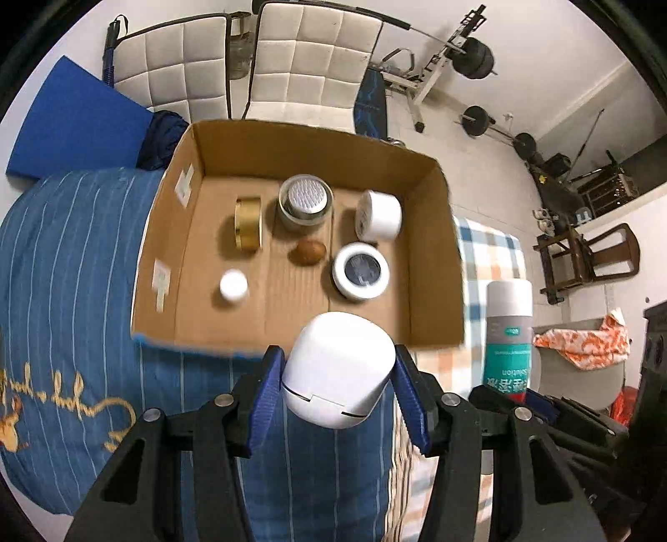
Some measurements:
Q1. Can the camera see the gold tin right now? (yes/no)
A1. yes

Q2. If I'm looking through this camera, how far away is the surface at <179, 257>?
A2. 10.7 inches

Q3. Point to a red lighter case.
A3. no red lighter case visible

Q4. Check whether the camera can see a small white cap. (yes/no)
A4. yes

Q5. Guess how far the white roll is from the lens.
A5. 11.7 inches

